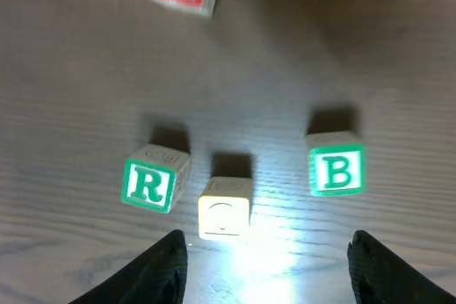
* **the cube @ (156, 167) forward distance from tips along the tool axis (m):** 0.071
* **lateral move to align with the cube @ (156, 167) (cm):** 6.2 to the left
